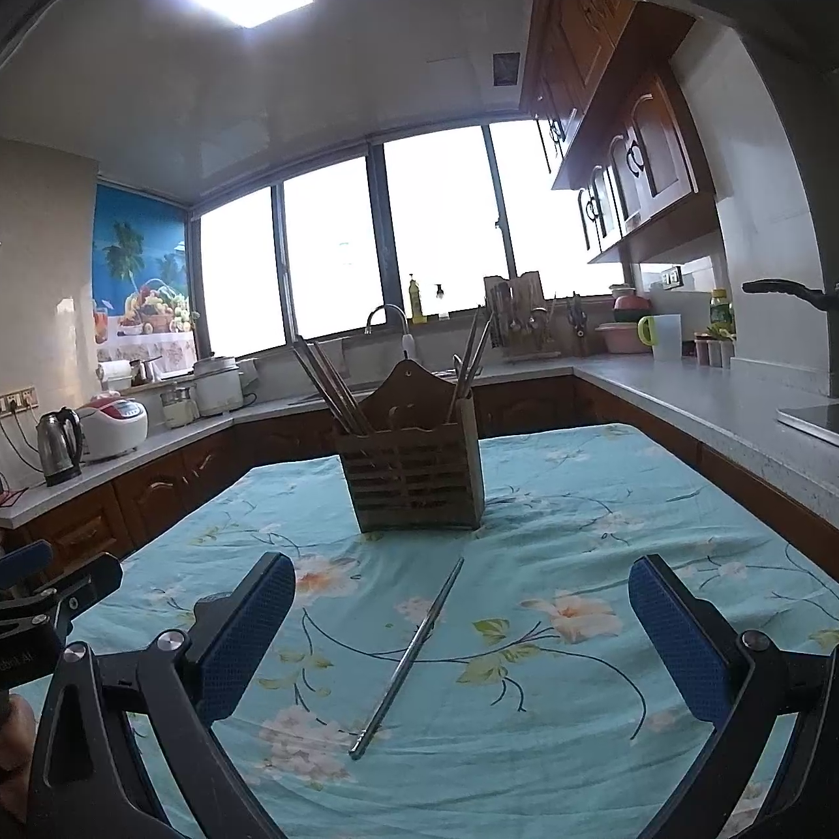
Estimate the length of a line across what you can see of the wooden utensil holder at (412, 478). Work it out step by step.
Physical span ≈ 11.4 cm
Opposite edges: (405, 428), (434, 527)
Apparent span = √((434 - 405)² + (527 - 428)²) = 103 px
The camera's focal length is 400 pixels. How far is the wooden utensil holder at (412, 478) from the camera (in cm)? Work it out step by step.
Depth = focal length × physical span / apparent span = 400 × 11.4 / 103 = 44.3 cm
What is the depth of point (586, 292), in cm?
200.2
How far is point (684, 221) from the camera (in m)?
0.977
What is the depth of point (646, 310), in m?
1.638
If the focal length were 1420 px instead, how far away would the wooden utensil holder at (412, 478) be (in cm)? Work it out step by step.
Depth = focal length × physical span / apparent span = 1420 × 11.4 / 103 = 157.2 cm
